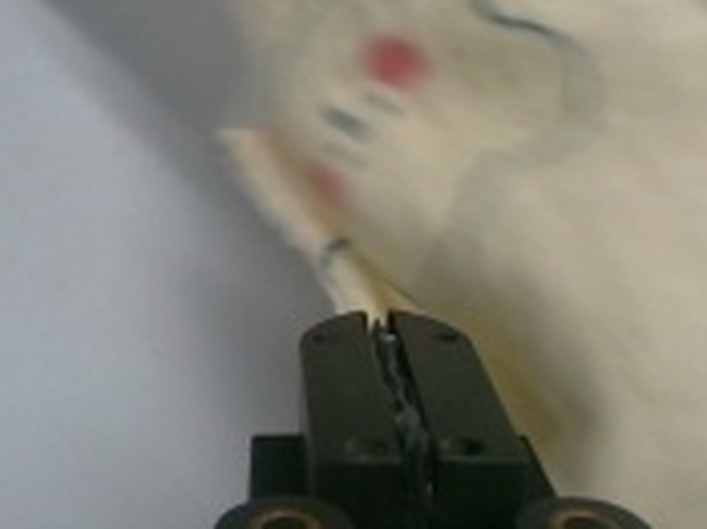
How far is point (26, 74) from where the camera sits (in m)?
0.21

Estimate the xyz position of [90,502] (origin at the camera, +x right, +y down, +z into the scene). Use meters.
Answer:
(-0.048, 0.044, 0.156)

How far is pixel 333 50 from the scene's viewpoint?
0.521 ft

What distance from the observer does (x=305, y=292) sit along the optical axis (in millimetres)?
183

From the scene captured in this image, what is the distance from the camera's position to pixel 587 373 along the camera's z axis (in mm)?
131

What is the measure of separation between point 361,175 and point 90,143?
0.07 m

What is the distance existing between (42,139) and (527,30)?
112mm

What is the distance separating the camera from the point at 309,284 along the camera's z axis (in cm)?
18.4

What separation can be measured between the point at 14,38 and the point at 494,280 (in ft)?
0.45

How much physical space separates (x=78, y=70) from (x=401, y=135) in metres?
0.09

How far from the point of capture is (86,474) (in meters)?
0.16

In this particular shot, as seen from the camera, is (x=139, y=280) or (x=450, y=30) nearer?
(x=450, y=30)

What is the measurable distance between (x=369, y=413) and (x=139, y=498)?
0.08 metres

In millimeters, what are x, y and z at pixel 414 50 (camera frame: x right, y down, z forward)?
(10, -36, 151)

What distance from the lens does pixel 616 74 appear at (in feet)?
0.47

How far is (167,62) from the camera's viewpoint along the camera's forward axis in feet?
0.70

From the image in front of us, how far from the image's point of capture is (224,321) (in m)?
0.18

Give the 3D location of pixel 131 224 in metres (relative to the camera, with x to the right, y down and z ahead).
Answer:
(-0.048, -0.009, 0.188)
